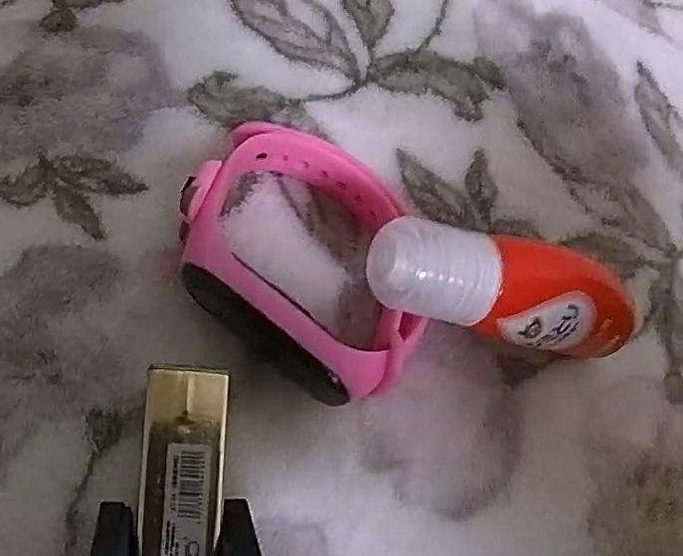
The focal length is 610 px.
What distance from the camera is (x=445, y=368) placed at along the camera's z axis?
14.7 cm

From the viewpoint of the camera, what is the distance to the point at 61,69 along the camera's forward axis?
0.499ft

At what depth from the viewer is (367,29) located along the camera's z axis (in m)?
0.180

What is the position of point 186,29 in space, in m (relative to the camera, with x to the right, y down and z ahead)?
(-0.041, -0.074, 0.166)

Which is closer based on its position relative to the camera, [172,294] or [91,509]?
[91,509]

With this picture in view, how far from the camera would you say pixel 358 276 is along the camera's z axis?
150 mm

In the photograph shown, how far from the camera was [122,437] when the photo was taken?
4.85 inches

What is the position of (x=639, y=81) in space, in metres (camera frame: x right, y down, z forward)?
(0.118, -0.076, 0.207)

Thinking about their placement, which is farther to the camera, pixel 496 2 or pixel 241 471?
pixel 496 2

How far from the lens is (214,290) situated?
0.127 meters

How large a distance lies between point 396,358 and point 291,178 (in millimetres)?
55

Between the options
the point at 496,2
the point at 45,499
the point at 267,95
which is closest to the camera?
the point at 45,499

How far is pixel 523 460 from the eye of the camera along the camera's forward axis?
0.145m

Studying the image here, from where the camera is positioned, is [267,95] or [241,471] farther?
[267,95]

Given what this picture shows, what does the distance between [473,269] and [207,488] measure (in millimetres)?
66

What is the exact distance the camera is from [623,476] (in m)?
0.151

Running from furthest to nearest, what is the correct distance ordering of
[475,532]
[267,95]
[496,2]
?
[496,2] > [267,95] > [475,532]

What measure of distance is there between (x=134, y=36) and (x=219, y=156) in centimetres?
4.9

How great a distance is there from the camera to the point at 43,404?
12.1 centimetres

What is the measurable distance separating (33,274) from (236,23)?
0.095 meters

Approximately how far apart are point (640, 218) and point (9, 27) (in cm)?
20.2

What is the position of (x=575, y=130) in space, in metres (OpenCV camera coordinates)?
(0.078, -0.048, 0.187)

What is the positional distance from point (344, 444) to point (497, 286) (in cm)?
4.9
